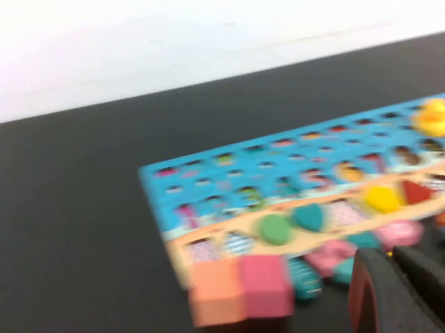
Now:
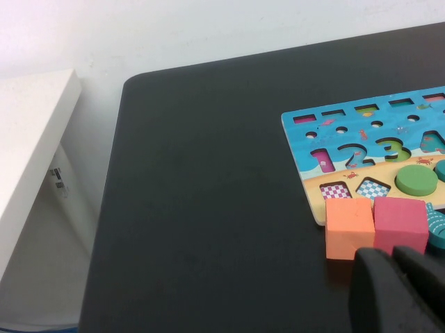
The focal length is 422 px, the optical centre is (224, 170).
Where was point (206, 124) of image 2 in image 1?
[61, 185]
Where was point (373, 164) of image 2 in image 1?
[236, 215]
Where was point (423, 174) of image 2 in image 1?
[279, 222]
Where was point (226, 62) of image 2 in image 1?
[80, 111]
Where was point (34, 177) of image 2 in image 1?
out of view
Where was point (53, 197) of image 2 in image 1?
out of view
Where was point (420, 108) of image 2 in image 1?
[271, 154]
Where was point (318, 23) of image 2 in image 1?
[172, 70]
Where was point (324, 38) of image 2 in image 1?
[180, 84]
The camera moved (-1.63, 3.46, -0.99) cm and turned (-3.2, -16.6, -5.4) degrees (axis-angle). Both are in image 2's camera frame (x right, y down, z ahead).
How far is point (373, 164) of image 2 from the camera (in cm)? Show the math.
Match in image 1: (236, 215)
Lens distortion: small
With the camera's turn undone = (236, 215) rotated by (3.2, 16.6, 5.4) degrees = (359, 200)
Shift in y = 200 − 164 = 36 px
Pixels from centre = 200 − 170 = 30 px
Depth = (focal length × move down − pixels from centre × move ahead) / shift = (422 × 3.46 − 30 × (-0.99)) / 36 = (1460.12 − (-29.7)) / 36 = 1489.82 / 36 = 41.4 cm
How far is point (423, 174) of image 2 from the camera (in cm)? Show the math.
Match in image 1: (279, 222)
Lens distortion: small
With the camera's turn undone = (279, 222) rotated by (3.2, 16.6, 5.4) degrees = (407, 213)
Shift in y = 213 − 174 = 39 px
Pixels from centre = 213 − 170 = 43 px
Depth = (focal length × move down − pixels from centre × move ahead) / shift = (422 × 3.46 − 43 × (-0.99)) / 39 = (1460.12 − (-42.57)) / 39 = 1502.69 / 39 = 38.5 cm
